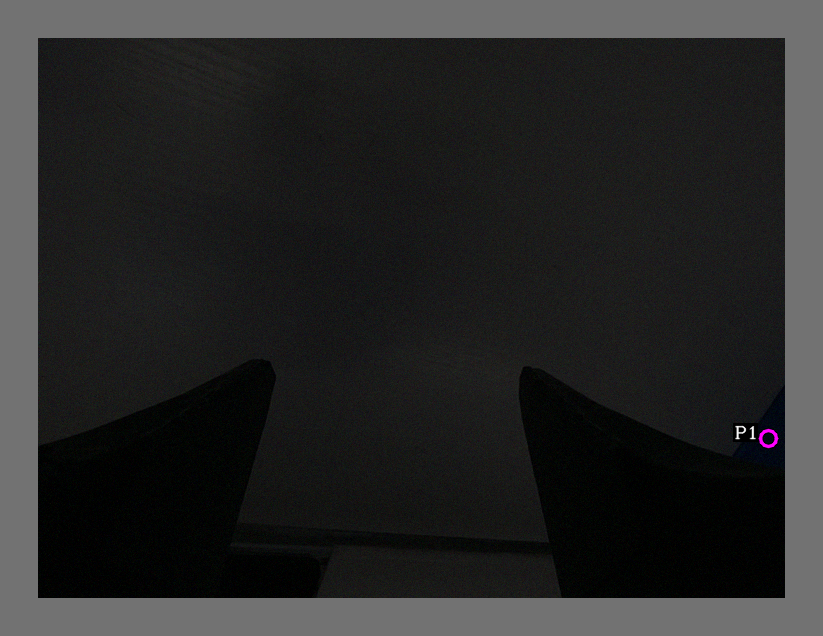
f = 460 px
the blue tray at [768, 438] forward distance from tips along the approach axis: 101 mm
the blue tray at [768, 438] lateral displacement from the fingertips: right 330 mm
